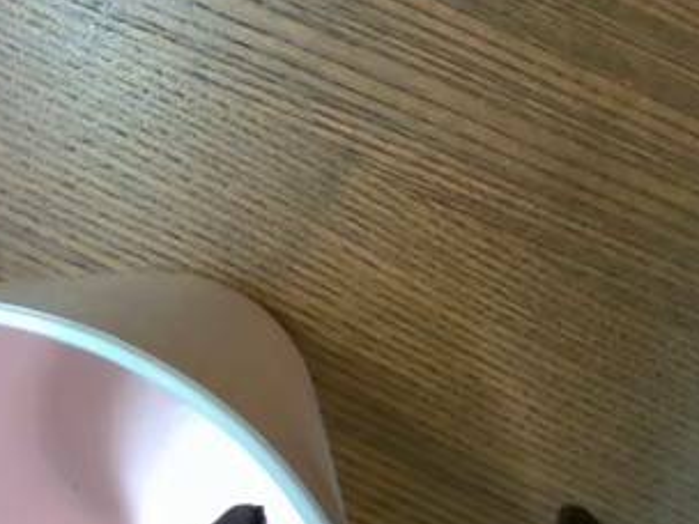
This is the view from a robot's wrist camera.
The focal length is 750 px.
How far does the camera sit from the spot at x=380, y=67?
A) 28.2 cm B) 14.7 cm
B)
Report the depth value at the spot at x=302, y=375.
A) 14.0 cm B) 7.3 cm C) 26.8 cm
A)
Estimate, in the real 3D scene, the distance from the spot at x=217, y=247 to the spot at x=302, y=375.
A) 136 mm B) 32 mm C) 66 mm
B)
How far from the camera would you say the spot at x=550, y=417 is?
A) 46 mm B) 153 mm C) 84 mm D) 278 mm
B)
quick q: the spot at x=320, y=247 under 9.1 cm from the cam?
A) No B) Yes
A)
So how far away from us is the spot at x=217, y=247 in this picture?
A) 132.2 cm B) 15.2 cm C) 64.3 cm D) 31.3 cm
B)
